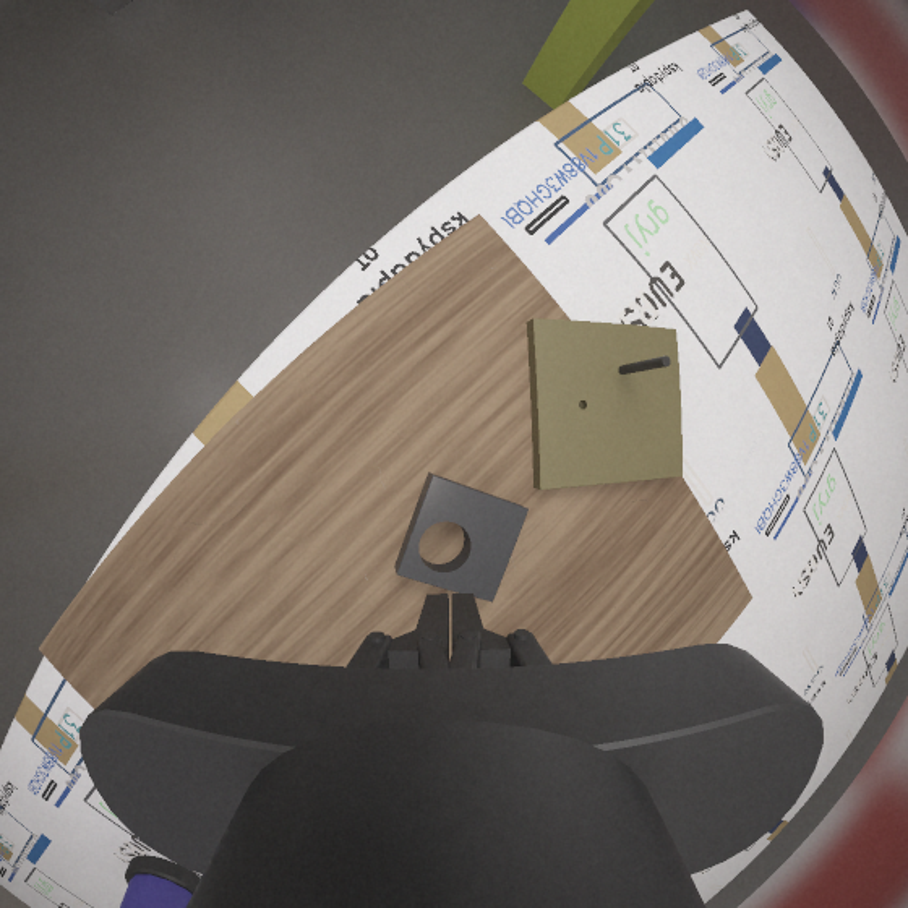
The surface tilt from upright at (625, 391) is 90°.
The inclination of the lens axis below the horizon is 78°.
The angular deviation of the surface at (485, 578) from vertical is 90°.
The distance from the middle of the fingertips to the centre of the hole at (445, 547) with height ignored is 0.02 metres.
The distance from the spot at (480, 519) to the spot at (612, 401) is 0.12 metres.
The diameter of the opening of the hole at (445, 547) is 0.03 metres.
